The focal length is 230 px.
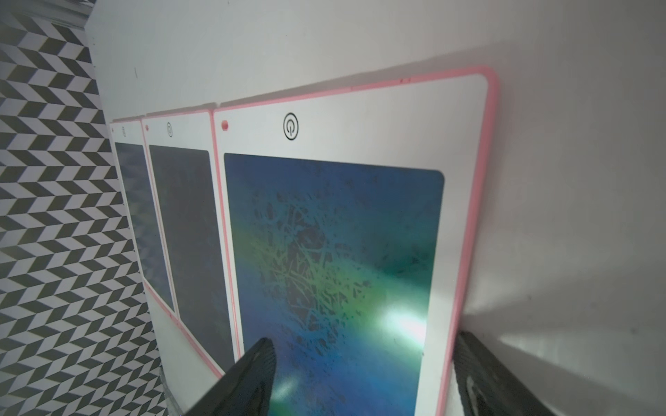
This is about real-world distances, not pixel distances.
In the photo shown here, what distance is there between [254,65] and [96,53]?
45.9 centimetres

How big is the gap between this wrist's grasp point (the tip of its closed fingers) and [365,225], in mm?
48

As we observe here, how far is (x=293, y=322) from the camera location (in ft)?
0.51

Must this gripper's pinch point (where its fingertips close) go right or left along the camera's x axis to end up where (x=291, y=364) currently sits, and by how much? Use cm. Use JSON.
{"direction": "left", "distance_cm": 3.6}

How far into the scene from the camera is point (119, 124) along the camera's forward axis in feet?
1.20

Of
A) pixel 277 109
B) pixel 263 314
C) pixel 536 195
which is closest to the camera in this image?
pixel 536 195

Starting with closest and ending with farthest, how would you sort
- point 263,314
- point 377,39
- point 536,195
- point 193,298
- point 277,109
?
point 536,195
point 377,39
point 277,109
point 263,314
point 193,298

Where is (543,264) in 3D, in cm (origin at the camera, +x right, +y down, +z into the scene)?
(6.6, 1.6, 7.5)

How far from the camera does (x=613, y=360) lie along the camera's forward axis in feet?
0.23

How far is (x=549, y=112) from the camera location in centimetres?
6.8

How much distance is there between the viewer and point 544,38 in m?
0.07

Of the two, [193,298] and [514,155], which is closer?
[514,155]

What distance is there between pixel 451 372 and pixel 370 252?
56mm

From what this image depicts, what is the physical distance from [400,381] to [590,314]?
0.08m

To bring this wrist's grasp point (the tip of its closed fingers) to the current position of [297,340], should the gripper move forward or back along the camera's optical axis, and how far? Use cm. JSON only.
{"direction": "forward", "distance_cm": 6.2}

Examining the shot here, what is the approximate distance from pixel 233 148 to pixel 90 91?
48.6 cm

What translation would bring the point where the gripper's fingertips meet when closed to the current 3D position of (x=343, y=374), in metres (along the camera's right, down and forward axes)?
(0.001, 0.036, 0.039)

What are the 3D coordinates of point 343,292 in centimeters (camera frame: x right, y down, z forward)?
(0.2, 3.9, 12.3)

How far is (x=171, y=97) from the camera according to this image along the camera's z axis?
22.9cm

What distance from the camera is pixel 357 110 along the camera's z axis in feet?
0.32

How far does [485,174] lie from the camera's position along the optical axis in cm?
7.8

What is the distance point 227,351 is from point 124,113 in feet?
1.22

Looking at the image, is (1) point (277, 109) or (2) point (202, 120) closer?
(1) point (277, 109)

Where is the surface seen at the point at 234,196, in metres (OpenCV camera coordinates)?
(-0.080, -0.011, 0.175)

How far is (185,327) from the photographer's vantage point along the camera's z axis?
0.31 meters

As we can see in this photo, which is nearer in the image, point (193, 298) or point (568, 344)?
point (568, 344)

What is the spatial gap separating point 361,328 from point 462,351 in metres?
0.05
